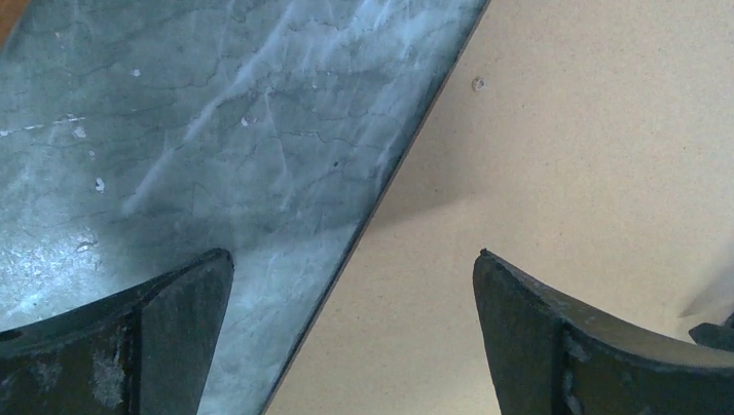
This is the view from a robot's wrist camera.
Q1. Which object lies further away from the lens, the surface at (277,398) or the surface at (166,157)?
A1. surface at (277,398)

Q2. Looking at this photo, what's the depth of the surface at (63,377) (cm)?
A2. 6.9

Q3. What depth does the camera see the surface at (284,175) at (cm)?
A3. 14.8

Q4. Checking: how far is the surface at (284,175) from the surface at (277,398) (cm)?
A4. 9.6

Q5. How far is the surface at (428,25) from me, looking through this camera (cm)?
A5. 14.7

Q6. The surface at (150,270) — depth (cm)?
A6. 14.4

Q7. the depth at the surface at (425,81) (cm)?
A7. 15.5

